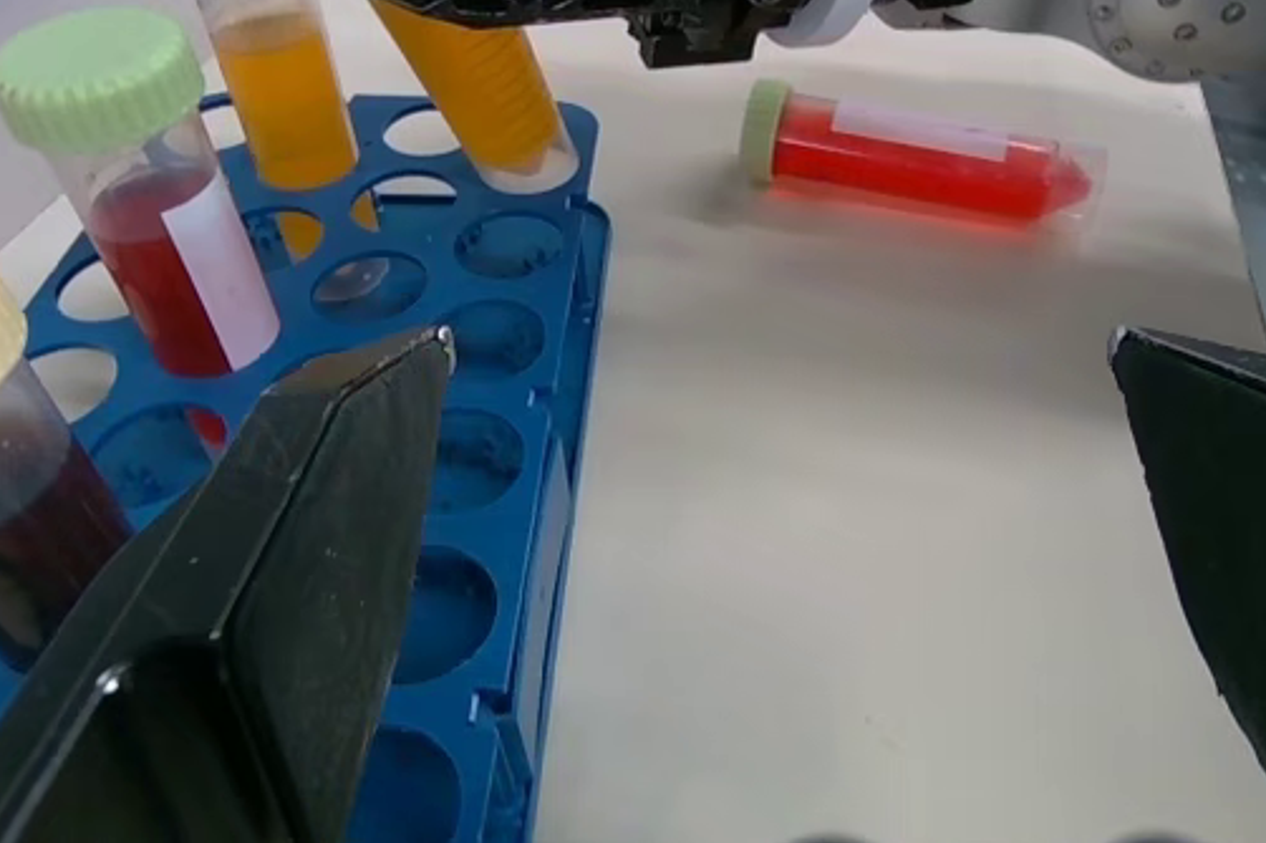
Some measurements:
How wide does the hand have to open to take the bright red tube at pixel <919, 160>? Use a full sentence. Measured across, the bright red tube at pixel <919, 160> comes to 2.9 centimetres.
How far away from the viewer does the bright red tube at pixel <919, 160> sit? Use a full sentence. Seen from the camera, the bright red tube at pixel <919, 160> lies at a depth of 31.9 centimetres.
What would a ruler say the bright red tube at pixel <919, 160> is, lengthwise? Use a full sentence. The longest measurement of the bright red tube at pixel <919, 160> is around 11.3 centimetres.
